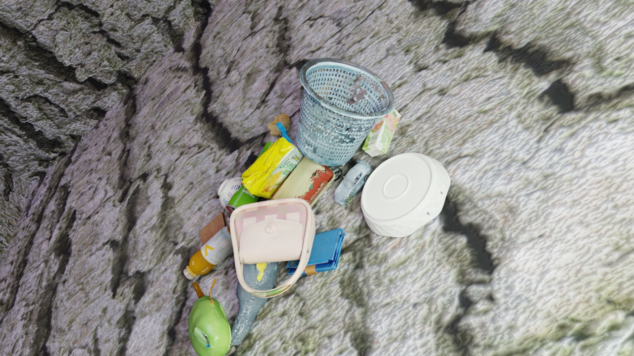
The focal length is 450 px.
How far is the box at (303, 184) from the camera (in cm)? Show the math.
Edge pixels: (305, 156), (272, 199)
Physical span across the line of sight ≈ 13.9 cm
Apparent span = √((305 − 272)² + (199 − 156)²) = 54 px
Distance from the camera = focal length × physical span ÷ apparent span = 450 × 13.9 ÷ 54 = 115.8 cm
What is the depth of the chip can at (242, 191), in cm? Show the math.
Edge pixels: (273, 142), (228, 212)
Physical span across the line of sight ≈ 24.0 cm
Apparent span = √((273 − 228)² + (212 − 142)²) = 83 px
Distance from the camera = focal length × physical span ÷ apparent span = 450 × 24.0 ÷ 83 = 130.1 cm
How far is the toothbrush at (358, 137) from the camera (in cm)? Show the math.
Edge pixels: (370, 113), (335, 165)
Physical span across the line of sight ≈ 16.3 cm
Apparent span = √((370 − 335)² + (165 − 113)²) = 63 px
Distance from the camera = focal length × physical span ÷ apparent span = 450 × 16.3 ÷ 63 = 116.4 cm
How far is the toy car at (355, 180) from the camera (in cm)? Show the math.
Edge pixels: (366, 162), (337, 203)
Physical span across the line of sight ≈ 12.1 cm
Apparent span = √((366 − 337)² + (203 − 162)²) = 50 px
Distance from the camera = focal length × physical span ÷ apparent span = 450 × 12.1 ÷ 50 = 108.9 cm
